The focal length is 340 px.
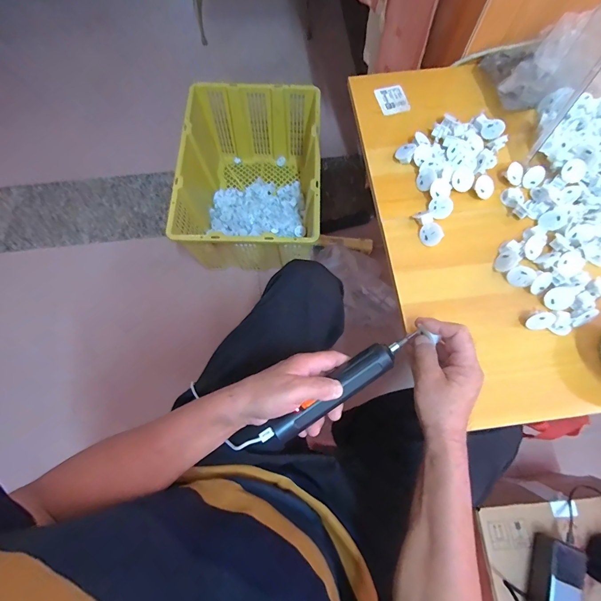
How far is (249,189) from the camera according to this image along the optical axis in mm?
1072

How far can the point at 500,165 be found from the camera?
53.5cm

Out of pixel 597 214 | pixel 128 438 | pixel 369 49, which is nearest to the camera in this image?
pixel 128 438

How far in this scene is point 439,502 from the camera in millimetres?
337

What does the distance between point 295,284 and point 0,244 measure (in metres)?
1.042

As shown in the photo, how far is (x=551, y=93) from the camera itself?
550 mm

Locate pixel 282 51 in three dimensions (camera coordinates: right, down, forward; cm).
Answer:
(-8.2, -116.3, 159.0)

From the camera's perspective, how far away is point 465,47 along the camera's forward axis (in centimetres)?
58.5

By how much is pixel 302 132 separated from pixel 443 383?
3.057 feet

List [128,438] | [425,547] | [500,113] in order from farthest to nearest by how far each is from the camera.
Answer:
[500,113] > [128,438] > [425,547]

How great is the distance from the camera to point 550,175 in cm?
51.8

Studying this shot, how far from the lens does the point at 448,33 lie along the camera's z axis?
64.4 centimetres

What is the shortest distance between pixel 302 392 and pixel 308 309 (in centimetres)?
13.4

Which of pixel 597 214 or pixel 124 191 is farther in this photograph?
pixel 124 191

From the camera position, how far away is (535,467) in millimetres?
822

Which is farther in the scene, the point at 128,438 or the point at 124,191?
the point at 124,191

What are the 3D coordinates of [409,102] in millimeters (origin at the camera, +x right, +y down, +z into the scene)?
(185, -336, 580)

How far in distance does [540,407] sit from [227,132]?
1.048m

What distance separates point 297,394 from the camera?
1.143 ft

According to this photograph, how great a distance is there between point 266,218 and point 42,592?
2.909ft

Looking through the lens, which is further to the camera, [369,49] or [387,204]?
[369,49]

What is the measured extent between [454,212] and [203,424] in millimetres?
445

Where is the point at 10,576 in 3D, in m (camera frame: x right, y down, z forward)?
(-0.175, 0.167, 0.206)
